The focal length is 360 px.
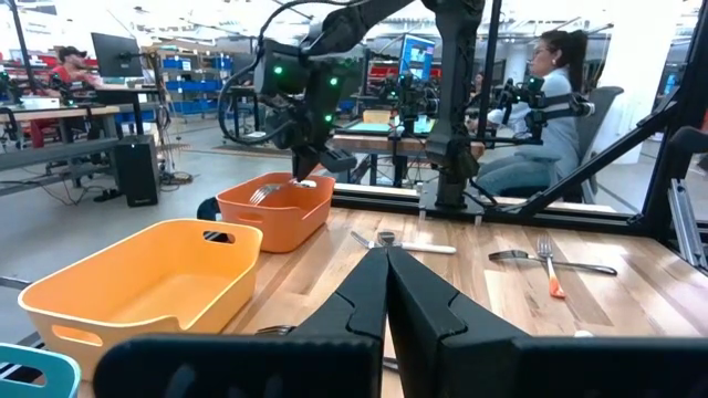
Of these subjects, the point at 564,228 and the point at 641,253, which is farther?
the point at 564,228

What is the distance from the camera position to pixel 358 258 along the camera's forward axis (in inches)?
21.69

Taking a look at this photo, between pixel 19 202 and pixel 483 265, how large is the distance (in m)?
4.052

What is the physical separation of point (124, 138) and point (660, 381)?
12.609ft

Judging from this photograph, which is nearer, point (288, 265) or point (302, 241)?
point (288, 265)

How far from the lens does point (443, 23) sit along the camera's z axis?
0.610 m

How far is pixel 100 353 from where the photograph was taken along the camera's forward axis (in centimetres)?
28.6

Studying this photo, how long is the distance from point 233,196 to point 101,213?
3005 millimetres

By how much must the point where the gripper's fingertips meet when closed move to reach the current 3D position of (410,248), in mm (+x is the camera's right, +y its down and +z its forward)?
(78, 55, 475)

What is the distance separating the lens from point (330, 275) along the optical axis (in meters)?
0.501

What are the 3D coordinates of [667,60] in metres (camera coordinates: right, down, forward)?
(3.833, -1.754, 4.373)

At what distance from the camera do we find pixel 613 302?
1.477 ft

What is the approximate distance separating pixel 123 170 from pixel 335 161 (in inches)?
125.47

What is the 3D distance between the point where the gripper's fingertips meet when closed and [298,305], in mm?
347

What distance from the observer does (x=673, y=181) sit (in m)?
0.610

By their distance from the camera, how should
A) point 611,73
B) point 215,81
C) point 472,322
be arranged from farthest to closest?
1. point 215,81
2. point 611,73
3. point 472,322

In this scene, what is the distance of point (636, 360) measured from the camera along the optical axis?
3.6 cm

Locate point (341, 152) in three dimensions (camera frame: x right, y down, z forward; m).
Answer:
(-0.024, -0.081, 0.576)

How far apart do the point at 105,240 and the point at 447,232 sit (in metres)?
2.635

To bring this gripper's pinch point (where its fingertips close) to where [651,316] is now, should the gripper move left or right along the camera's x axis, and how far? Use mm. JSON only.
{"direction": "right", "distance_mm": 342}

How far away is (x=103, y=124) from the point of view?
3283 millimetres

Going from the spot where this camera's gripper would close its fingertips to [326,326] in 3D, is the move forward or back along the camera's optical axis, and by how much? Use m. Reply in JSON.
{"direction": "back", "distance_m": 0.049}

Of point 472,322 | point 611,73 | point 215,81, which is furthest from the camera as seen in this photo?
point 215,81

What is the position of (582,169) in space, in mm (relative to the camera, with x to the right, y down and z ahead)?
(410, -60, 645)

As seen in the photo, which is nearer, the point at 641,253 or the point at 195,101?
the point at 641,253

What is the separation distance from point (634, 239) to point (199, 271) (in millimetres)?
734

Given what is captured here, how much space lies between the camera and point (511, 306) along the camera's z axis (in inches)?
17.24
